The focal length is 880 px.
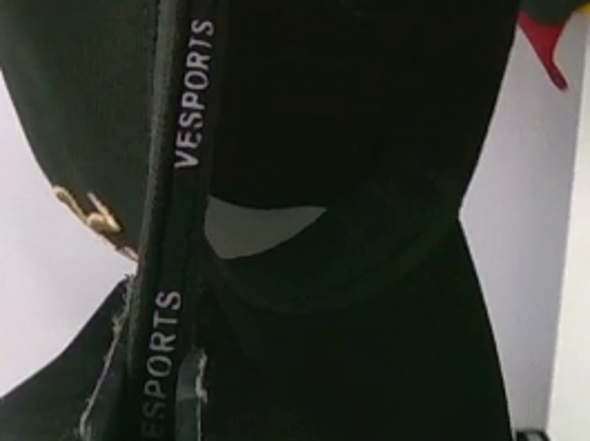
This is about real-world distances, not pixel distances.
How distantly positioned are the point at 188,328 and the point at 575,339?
714mm

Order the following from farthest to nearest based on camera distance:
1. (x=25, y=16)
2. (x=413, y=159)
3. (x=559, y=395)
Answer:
(x=559, y=395) → (x=413, y=159) → (x=25, y=16)

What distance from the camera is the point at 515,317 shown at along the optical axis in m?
0.880

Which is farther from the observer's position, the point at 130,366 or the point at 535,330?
the point at 535,330

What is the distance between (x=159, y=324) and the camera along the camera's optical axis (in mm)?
109

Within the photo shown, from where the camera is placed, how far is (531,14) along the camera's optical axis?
0.615 meters

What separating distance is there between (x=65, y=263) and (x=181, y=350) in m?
0.780

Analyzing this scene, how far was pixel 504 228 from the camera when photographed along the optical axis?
0.857 metres

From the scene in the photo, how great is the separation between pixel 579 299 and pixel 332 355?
0.624 m

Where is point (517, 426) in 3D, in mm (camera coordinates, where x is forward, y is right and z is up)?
(915, 224, -209)

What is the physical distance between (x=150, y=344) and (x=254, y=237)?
86 millimetres

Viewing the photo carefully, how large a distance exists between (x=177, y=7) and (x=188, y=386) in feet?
0.168

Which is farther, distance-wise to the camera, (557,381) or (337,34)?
(557,381)

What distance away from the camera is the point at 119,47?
0.500 feet

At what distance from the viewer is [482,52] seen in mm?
208

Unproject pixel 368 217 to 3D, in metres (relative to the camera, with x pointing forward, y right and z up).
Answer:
(0.197, 0.016, 0.001)

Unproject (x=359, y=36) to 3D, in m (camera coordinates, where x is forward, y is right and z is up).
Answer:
(0.198, 0.014, 0.041)

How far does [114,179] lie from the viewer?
15.9 centimetres

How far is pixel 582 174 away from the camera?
2.531ft

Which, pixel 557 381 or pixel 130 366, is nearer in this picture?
pixel 130 366

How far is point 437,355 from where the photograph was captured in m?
0.201

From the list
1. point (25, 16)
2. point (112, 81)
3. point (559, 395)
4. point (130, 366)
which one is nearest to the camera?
point (130, 366)

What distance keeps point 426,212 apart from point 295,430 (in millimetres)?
119
